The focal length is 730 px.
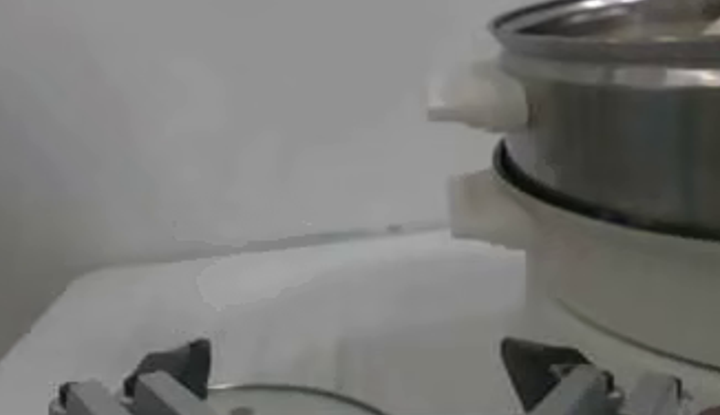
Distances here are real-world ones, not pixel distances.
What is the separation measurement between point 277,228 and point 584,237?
445 mm

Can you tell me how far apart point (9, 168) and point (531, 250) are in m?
0.56

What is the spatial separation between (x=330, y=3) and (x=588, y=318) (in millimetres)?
414

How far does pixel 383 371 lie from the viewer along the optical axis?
19.27 inches

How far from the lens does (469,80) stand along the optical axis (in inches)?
14.00

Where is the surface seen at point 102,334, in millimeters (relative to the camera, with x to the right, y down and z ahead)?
(-212, 104, 590)

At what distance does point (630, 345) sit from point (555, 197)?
0.07 meters

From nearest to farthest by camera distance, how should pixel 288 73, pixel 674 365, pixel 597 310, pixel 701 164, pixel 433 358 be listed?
pixel 701 164
pixel 674 365
pixel 597 310
pixel 433 358
pixel 288 73

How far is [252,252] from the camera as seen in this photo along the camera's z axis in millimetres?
720

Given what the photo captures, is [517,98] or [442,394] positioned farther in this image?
[442,394]

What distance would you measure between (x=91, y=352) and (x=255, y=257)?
0.627ft

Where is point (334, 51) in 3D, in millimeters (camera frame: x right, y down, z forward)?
(-24, -144, 668)

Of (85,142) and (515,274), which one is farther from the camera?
(85,142)

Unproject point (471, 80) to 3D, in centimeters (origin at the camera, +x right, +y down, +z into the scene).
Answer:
(5.4, -6.2, 35.5)

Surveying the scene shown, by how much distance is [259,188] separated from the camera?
2.334 ft

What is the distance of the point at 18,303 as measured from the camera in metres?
0.75

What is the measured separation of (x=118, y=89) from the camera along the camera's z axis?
68.2 centimetres

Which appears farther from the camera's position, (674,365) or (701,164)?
(674,365)

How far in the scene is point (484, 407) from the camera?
0.44m

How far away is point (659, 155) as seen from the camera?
27.5cm

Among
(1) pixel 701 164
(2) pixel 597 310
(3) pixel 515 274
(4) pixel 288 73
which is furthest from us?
(4) pixel 288 73

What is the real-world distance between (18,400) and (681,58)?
1.564 feet

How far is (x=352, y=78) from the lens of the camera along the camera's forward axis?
676 millimetres
